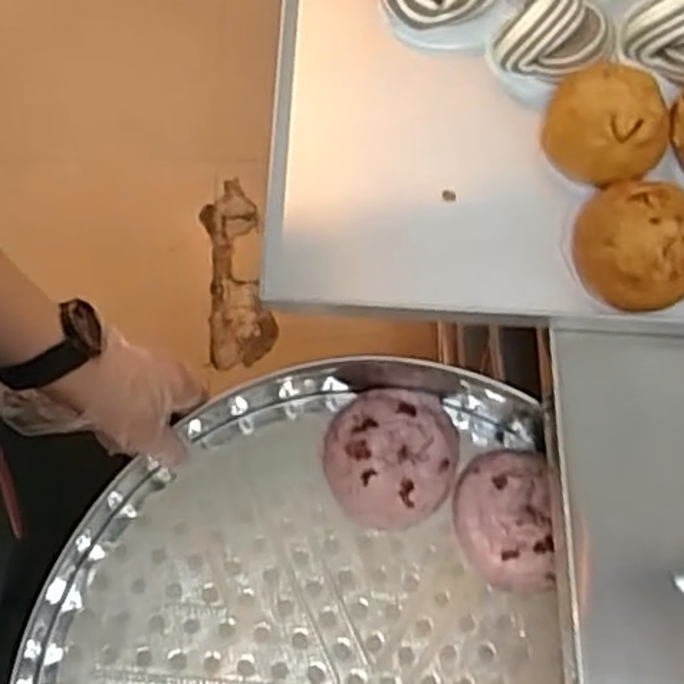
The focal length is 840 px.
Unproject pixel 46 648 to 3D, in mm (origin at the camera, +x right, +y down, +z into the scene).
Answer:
(-225, 232, 643)

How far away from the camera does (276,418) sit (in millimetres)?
723

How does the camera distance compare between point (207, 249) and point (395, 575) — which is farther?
point (207, 249)

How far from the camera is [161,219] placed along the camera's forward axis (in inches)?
59.94

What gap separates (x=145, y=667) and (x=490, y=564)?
0.28 meters

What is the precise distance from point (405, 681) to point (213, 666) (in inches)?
5.91

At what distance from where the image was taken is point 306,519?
69.3cm

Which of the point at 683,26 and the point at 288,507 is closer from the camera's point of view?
the point at 683,26

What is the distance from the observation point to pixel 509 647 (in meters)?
0.67

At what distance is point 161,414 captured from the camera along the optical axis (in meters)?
0.55

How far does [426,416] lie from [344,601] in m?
0.16

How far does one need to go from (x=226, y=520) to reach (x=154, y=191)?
3.201 feet

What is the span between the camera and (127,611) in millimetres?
664

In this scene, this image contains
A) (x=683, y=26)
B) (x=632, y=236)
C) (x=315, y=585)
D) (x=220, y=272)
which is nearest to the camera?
(x=632, y=236)

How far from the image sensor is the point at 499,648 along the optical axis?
26.49 inches

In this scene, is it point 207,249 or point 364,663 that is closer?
point 364,663

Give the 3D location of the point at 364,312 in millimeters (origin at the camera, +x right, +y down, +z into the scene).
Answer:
(14, -20, 567)

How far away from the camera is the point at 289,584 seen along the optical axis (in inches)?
26.83

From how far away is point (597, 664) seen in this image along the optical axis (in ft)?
2.77

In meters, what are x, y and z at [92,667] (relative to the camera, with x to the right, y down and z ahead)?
(-0.191, 0.248, 0.649)

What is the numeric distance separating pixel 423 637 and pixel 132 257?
39.36 inches

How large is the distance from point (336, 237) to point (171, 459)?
7.88 inches

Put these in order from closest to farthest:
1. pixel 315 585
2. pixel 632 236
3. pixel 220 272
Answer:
pixel 632 236 → pixel 315 585 → pixel 220 272
